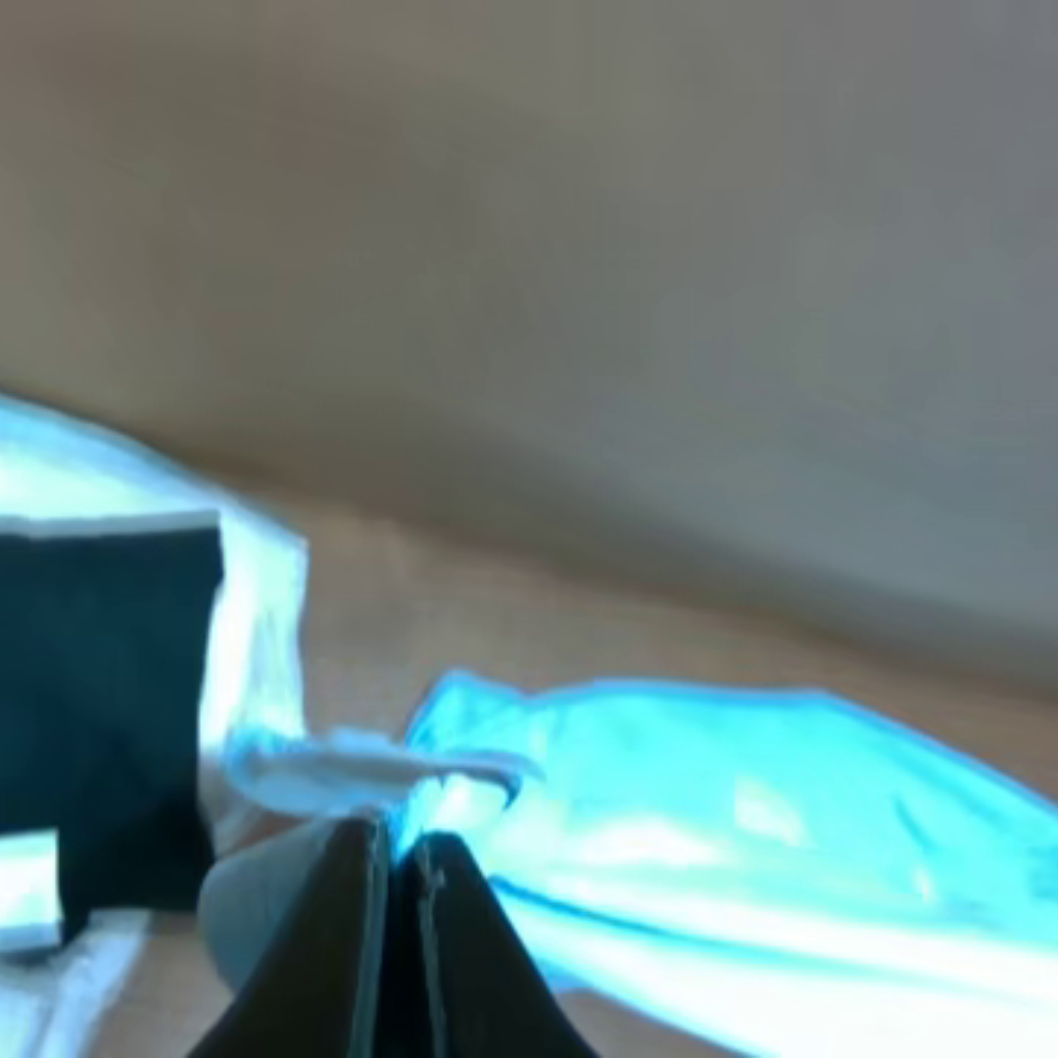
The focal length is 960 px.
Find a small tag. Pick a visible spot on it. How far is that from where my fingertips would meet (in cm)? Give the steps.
Where the fingertips would meet: at (400, 868), depth ≈ 9.5 cm
Small tag: at (24, 912), depth ≈ 34.4 cm
Ahead = object depth − fingertip depth = 34.4 − 9.5 = 24.9 cm
Right of the fingertips ≈ -13.9 cm
Down from the fingertips ≈ 10.5 cm
Total distance = √(ahead² + right² + down²) = √(24.9² + (-13.9)² + 10.5²) = 30.4 cm
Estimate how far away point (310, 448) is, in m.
0.51
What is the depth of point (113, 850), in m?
0.36
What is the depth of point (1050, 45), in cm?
22.7
